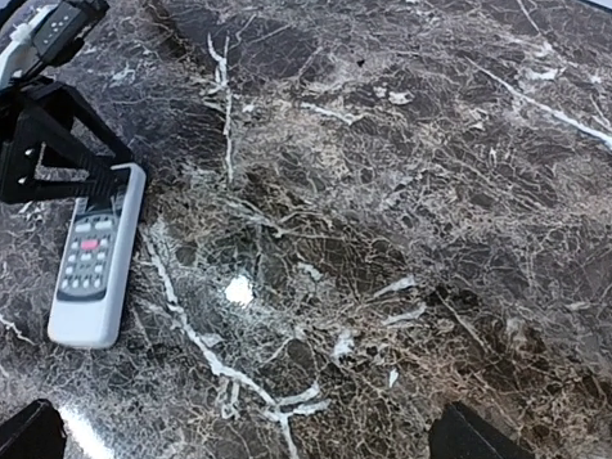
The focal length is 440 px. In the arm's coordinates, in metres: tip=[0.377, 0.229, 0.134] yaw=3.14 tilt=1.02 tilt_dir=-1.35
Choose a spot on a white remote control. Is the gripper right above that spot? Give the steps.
White remote control: at (86, 310)
Spot straight below the gripper: (334, 437)
Offset right in the picture ≈ -0.148 m
Offset up in the picture ≈ 0.077 m
Picture right, in the arm's axes = (cos(yaw), sin(yaw)) = (cos(3.14), sin(3.14)) = (-1.000, 0.002)
Picture up, in the arm's axes = (-sin(yaw), cos(yaw)) = (-0.002, -1.000)
Move = offset right × picture right + offset up × picture up = -0.148 × (-1.000, 0.002) + 0.077 × (-0.002, -1.000) = (0.148, -0.077) m
Target = tip + move = (0.377, 0.229) + (0.148, -0.077) = (0.525, 0.152) m
Distance to move = √(0.148² + (-0.077)²) = 0.167 m
Lined up (within 0.02 m)? 0.167 ≥ 0.02, so no
